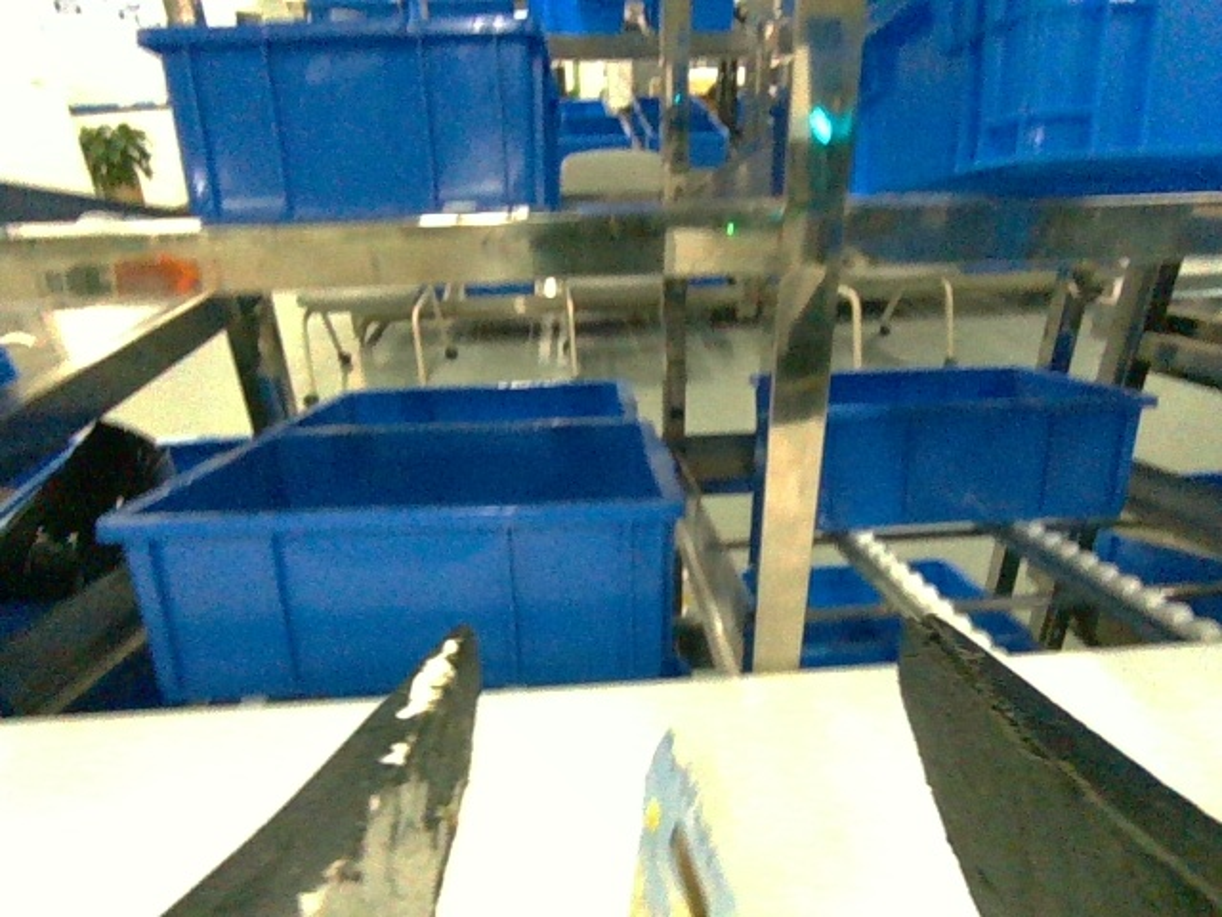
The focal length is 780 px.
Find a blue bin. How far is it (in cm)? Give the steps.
Location: (298, 568)
Edges: (130, 569), (673, 551)
Size in pixels = sqrt((673 - 130)**2 + (569 - 551)**2) = 543 px
True size ~ 44.1 cm
Depth = focal length * true size / size in pixels = 780 * 44.1 / 543 = 63.3 cm
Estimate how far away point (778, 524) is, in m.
0.55
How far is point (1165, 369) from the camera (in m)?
1.16
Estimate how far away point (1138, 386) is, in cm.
120.8
